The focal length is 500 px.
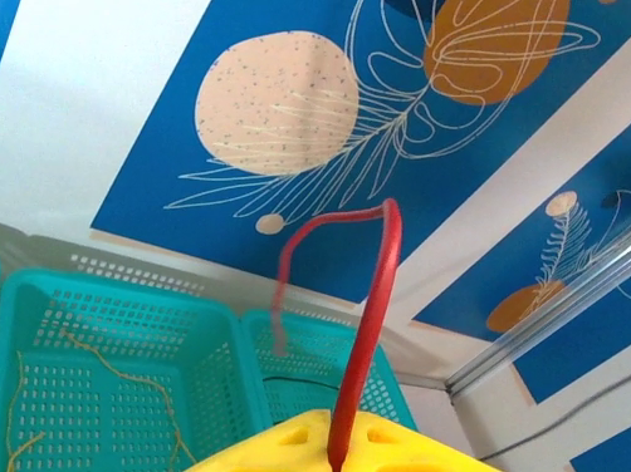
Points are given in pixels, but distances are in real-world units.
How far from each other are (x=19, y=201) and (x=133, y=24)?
228 mm

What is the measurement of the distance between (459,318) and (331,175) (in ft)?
1.488

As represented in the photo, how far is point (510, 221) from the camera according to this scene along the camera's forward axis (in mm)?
738

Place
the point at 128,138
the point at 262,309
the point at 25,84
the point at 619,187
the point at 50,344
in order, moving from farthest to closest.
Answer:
the point at 619,187
the point at 262,309
the point at 50,344
the point at 128,138
the point at 25,84

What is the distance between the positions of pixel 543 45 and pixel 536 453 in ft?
2.413

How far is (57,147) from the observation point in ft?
1.605

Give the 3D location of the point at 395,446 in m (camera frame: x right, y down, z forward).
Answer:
(0.012, 0.033, 0.075)

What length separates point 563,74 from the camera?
573 mm

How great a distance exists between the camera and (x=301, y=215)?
629 millimetres

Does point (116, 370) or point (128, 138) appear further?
point (116, 370)

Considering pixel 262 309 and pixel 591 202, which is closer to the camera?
pixel 262 309

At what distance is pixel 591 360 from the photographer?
2.862 feet

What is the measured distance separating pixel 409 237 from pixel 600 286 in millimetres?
435

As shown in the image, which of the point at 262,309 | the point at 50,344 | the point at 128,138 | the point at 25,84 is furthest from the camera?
the point at 262,309

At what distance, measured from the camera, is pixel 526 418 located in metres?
0.933

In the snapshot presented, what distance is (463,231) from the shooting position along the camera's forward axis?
0.727 m

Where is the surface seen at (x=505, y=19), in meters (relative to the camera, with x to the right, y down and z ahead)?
(0.196, -0.223, 0.508)

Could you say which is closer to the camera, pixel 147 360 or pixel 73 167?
pixel 73 167

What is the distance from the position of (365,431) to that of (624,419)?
93.0cm

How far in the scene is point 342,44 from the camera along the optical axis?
1.593ft

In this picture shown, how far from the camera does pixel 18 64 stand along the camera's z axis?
430mm

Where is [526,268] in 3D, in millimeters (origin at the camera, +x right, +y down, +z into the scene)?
(362, 55, 836)

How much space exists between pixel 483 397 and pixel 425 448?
1048mm
